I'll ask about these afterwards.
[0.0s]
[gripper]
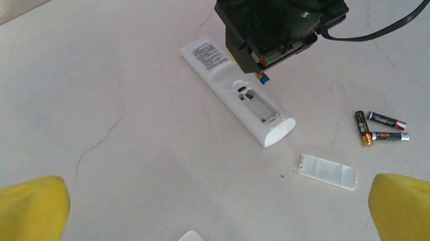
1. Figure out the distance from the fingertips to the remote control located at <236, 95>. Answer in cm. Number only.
27.6
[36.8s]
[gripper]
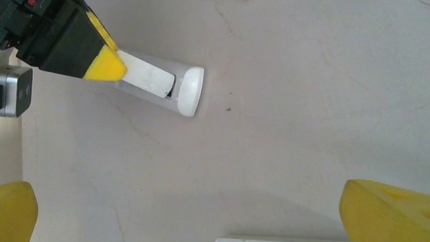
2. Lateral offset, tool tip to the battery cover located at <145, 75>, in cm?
left by 3.8
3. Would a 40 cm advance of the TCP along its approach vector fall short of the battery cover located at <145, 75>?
nope
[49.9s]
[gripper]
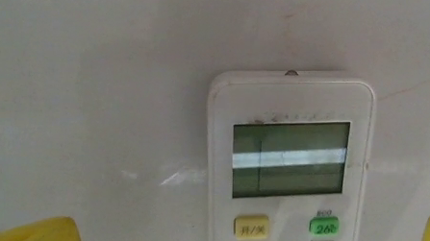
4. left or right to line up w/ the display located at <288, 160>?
right
